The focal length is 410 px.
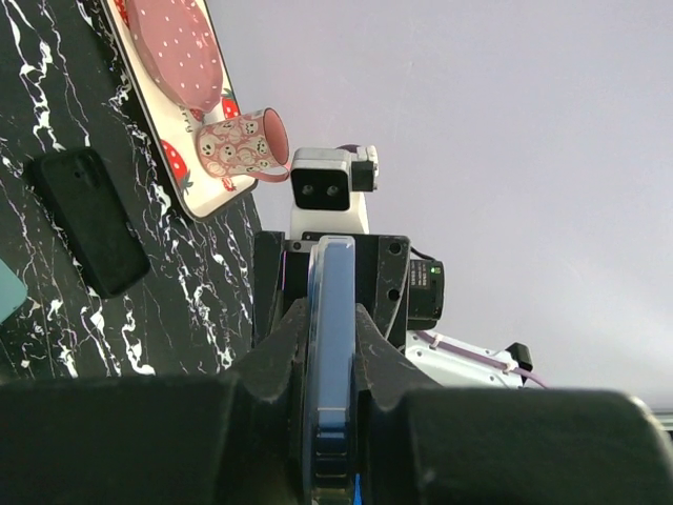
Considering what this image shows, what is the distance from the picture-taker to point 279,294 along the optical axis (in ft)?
0.89

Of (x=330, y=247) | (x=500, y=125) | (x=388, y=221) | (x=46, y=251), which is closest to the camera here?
(x=330, y=247)

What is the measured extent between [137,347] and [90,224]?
14.4 cm

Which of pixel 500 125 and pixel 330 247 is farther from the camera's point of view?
pixel 500 125

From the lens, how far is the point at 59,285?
0.38 metres

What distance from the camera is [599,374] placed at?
0.83 metres

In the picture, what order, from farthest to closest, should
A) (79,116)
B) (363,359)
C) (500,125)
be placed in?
(500,125) → (79,116) → (363,359)

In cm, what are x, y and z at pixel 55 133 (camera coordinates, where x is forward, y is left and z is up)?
(39.8, 27.8, 12.1)

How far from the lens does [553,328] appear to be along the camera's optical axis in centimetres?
82.2

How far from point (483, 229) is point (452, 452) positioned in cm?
80.0

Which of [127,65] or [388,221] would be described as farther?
[388,221]

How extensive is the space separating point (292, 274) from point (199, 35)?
540 mm

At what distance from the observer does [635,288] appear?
76.0 centimetres

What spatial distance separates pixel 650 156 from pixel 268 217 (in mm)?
692

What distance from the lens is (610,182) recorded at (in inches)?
27.97

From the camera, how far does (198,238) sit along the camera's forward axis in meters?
0.60

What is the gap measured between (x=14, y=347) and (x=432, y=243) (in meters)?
0.67

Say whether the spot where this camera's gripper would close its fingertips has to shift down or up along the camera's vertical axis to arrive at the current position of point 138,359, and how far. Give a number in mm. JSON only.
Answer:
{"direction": "down", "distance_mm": 97}

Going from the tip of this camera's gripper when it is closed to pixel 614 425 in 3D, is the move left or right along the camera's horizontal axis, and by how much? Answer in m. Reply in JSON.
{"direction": "right", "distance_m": 0.024}

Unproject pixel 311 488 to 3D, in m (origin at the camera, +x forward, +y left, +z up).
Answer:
(0.085, 0.006, -0.049)

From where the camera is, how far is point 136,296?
469 millimetres

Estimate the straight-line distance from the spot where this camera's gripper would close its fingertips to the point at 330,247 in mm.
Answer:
42

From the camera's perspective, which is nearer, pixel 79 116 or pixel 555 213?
pixel 79 116

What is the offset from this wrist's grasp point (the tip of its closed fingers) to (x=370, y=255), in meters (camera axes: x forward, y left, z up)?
(0.141, -0.025, 0.020)

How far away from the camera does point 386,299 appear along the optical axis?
265 mm

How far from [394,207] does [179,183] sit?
1.355 ft

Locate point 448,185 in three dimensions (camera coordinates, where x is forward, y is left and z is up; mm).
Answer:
(775, -209, 134)
